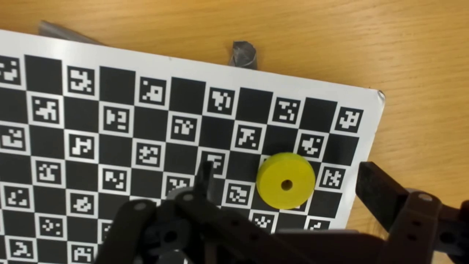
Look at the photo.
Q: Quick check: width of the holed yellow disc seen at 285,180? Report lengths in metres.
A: 0.036 m
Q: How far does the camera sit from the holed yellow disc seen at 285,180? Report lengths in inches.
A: 6.8 in
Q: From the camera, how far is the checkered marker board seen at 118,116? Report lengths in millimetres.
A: 160 mm
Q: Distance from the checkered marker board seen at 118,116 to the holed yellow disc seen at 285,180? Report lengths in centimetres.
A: 11.1 cm
